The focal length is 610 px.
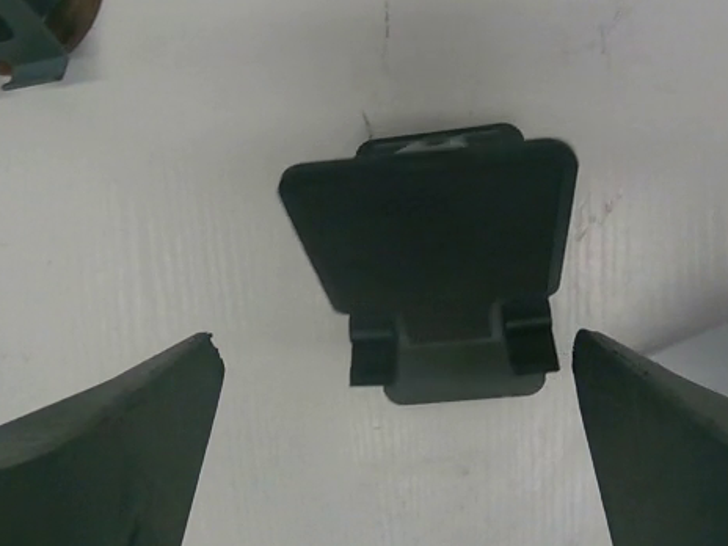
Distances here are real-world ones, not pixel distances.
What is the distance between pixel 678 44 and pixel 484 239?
148 millimetres

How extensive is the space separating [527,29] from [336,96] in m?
0.08

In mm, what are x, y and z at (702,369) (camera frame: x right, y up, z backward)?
(141, -40, -246)

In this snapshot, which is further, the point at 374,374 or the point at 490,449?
the point at 490,449

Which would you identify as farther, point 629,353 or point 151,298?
point 151,298

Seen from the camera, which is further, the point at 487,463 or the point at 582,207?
the point at 487,463

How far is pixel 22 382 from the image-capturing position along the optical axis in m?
0.30

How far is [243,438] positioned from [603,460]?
0.648ft

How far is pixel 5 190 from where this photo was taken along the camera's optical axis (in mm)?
290

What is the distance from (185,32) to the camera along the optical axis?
26.5 cm

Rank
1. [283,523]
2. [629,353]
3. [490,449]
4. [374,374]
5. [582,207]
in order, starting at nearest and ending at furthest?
[629,353], [374,374], [582,207], [490,449], [283,523]

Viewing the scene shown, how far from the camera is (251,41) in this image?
0.856ft

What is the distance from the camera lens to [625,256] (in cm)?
24.8

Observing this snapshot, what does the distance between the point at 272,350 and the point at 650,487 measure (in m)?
0.20

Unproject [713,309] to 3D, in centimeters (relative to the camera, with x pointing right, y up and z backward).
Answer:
(14.5, -1.5, -24.4)

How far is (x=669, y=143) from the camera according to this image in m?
0.24

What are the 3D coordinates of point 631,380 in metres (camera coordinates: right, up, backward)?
(0.049, -0.020, -0.110)

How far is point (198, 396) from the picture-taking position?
137mm

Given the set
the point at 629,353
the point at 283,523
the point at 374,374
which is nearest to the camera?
the point at 629,353

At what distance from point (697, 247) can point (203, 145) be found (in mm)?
213

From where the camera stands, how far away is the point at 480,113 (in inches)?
9.82

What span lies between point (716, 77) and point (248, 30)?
191 millimetres

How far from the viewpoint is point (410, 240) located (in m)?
0.15
